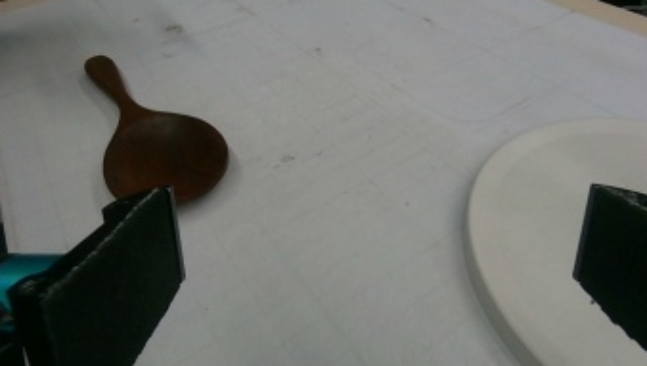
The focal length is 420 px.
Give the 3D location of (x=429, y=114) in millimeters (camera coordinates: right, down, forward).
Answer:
(77, -50, 300)

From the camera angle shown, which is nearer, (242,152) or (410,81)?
(242,152)

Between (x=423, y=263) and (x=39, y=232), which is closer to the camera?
(x=423, y=263)

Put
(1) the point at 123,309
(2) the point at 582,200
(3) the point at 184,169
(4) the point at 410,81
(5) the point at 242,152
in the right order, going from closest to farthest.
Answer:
(1) the point at 123,309 → (2) the point at 582,200 → (3) the point at 184,169 → (5) the point at 242,152 → (4) the point at 410,81

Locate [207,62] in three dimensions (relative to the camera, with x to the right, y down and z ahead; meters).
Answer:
(-0.103, -0.107, 0.372)

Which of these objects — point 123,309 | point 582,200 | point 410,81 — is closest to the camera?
point 123,309

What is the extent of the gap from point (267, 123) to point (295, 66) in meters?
0.082

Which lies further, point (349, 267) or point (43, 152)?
point (43, 152)

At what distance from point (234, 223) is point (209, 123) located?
0.102 m

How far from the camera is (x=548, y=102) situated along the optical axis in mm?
301

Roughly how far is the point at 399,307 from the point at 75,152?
0.243 metres

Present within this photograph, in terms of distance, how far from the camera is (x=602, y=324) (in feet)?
0.561

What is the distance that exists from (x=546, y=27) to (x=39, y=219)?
1.430 ft

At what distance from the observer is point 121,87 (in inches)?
12.98

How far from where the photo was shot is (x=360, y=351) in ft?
0.597

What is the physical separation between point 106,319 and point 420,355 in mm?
146

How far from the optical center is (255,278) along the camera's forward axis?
21.1 centimetres

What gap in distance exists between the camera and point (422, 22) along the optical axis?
40.7cm

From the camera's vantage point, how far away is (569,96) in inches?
12.00

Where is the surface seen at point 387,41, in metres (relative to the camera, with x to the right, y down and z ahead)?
(0.059, -0.130, 0.381)

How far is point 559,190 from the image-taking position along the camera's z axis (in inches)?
8.94

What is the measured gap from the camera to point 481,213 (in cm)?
21.8
